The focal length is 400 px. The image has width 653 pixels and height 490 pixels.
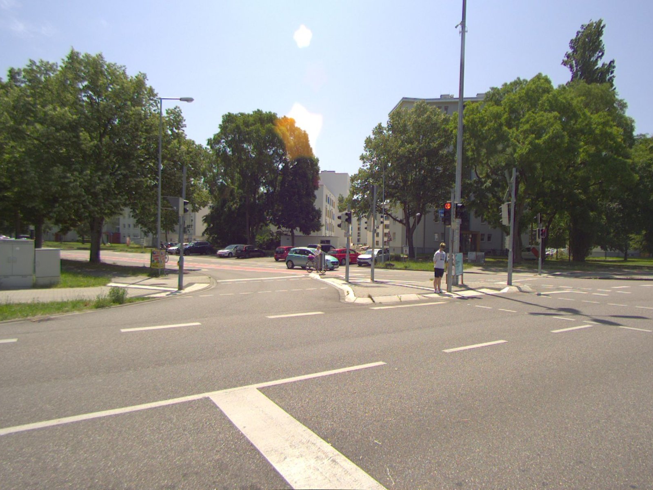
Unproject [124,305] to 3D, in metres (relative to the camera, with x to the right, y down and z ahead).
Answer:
(-5.03, 1.44, 9.89)

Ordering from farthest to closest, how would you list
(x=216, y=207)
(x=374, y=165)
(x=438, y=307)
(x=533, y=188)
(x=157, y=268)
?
(x=216, y=207), (x=374, y=165), (x=533, y=188), (x=157, y=268), (x=438, y=307)

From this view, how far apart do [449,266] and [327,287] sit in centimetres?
532

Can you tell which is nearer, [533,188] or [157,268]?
[157,268]

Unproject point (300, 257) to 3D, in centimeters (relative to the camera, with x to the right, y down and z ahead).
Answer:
(-184, 86, 2770)

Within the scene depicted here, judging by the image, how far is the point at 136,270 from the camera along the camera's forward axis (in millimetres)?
19569

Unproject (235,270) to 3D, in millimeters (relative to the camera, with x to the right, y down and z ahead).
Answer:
(-5300, 1435, 23172)

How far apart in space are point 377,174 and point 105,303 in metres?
38.6

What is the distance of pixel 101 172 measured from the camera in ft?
66.9

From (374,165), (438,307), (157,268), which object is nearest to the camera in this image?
(438,307)

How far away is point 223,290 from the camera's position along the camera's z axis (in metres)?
13.4

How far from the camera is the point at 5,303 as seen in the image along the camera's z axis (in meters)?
9.20

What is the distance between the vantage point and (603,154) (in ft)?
109

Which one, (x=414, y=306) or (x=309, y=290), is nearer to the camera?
(x=414, y=306)

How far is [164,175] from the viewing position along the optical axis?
981 inches

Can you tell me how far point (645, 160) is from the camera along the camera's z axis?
3360 centimetres

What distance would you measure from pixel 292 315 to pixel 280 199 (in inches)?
2096

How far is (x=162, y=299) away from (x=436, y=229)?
5569cm

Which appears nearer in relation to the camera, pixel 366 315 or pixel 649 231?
pixel 366 315

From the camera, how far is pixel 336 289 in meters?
14.1

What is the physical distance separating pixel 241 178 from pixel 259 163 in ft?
17.2

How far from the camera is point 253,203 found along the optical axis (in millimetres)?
62921

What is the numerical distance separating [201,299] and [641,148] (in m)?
39.4
